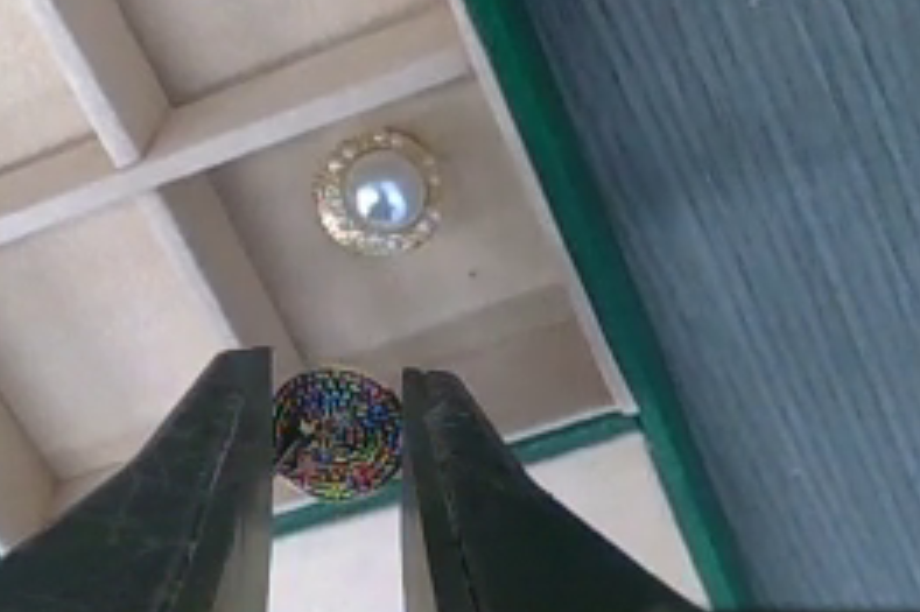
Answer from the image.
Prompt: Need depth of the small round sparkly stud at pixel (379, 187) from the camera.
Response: about 0.156 meters

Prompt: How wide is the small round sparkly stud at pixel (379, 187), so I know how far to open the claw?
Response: about 0.014 meters

